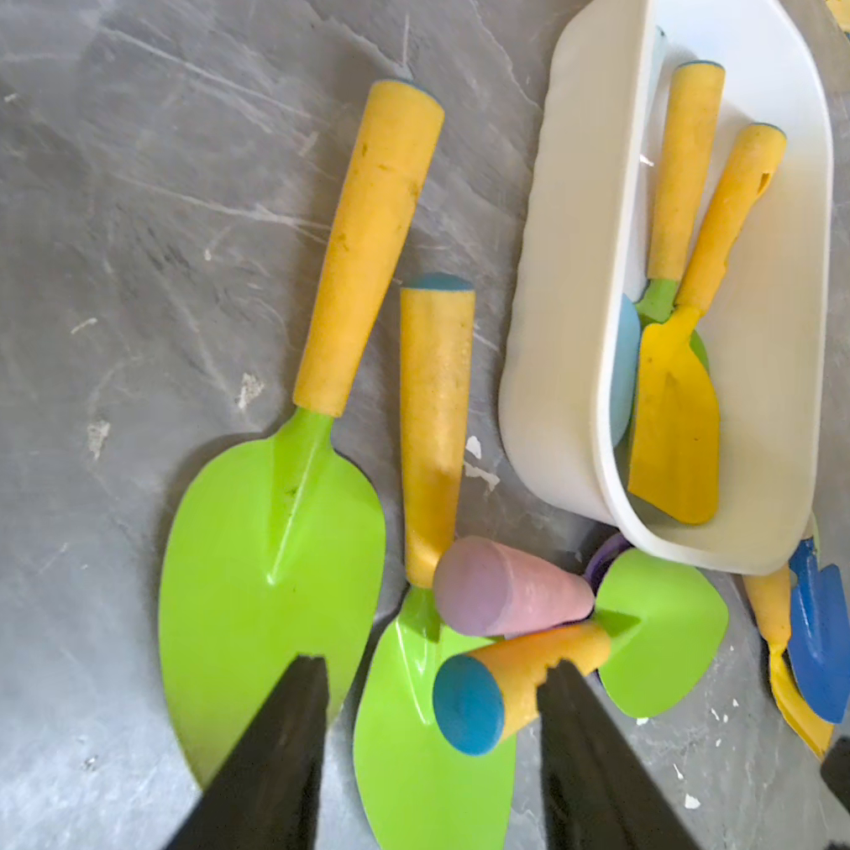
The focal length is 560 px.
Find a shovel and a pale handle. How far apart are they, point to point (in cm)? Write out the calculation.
Shovel: pixel (275, 547), depth ~ 18.2 cm
Pale handle: pixel (398, 133), depth ~ 17.2 cm
Difference in the image plane ~ 12.8 cm
Depth difference = 18.2 - 17.2 = 1.0 cm
Total distance = sqrt(difference in the image plane**2 + depth difference**2) = sqrt(12.8**2 + 1.0**2) = 12.8 cm
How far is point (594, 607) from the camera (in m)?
0.258
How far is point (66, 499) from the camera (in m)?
0.151
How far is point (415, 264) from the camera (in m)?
0.219
